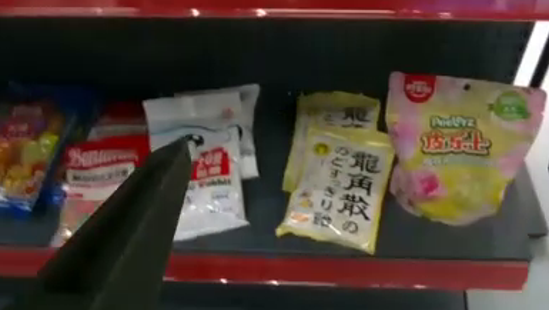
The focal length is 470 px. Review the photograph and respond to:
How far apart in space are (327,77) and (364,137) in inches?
4.96

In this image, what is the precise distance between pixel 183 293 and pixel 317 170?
1.749ft

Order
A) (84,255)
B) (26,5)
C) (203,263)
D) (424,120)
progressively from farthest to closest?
(203,263), (424,120), (26,5), (84,255)

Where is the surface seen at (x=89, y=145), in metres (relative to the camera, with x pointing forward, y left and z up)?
(0.730, 0.269, 0.013)

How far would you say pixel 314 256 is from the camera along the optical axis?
61.0 cm

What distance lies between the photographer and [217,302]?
40.20 inches

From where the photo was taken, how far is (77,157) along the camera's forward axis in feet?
2.355

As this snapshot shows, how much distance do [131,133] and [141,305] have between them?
26.62 inches

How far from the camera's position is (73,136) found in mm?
778

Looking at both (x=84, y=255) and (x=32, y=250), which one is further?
(x=32, y=250)

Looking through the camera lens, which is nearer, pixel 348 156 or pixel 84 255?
pixel 84 255

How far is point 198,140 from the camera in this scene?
2.276 feet

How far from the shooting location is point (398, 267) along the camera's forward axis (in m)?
0.599

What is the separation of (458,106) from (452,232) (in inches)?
7.45

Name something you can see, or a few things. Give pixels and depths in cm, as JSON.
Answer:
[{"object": "pink-green bag", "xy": [461, 149], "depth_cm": 53.7}]

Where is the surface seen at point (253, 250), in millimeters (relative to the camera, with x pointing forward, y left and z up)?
(627, 26, -128)

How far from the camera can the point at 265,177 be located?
69.9 cm

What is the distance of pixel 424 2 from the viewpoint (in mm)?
279
